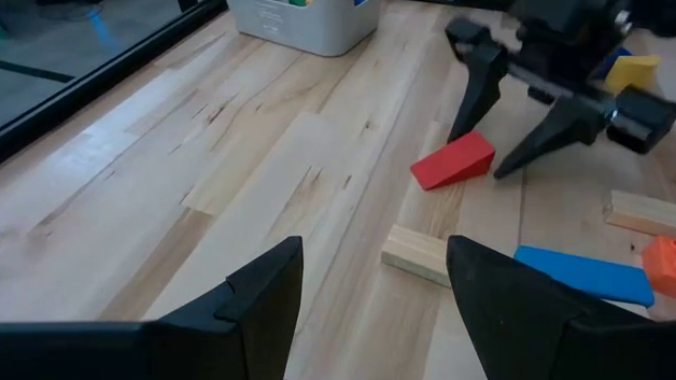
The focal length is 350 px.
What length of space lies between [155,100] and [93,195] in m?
0.137

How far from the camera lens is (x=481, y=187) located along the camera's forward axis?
28.5cm

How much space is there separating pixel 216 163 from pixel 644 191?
36.1cm

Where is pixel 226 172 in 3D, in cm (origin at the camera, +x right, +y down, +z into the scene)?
(-9.7, -1.5, 30.6)

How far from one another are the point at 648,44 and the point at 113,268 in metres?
0.633

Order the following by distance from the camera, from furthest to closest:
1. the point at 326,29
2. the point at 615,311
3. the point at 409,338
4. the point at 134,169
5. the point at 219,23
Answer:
the point at 219,23 > the point at 326,29 > the point at 134,169 > the point at 409,338 > the point at 615,311

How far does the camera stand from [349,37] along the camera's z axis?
42.7 centimetres

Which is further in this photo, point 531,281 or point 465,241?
point 465,241

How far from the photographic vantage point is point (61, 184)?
303 mm

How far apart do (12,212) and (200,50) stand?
28.0 centimetres

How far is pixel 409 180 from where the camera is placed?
0.294m

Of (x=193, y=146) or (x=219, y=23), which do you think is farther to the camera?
(x=219, y=23)

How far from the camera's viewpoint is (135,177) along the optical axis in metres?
0.307

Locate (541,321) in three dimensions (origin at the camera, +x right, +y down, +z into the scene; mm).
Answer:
(37, 24, 62)

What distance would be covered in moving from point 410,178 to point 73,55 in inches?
105.89

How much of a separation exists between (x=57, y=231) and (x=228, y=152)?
0.476ft

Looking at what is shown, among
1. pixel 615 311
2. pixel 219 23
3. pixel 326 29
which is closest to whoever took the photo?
pixel 615 311

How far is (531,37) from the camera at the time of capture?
0.843 feet

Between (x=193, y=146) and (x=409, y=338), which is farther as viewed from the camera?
(x=193, y=146)

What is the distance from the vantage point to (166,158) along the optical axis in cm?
32.2

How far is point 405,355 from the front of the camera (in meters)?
0.201

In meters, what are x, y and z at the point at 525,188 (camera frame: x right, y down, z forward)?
(0.154, -0.001, 0.283)

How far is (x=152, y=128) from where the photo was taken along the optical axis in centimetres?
35.2
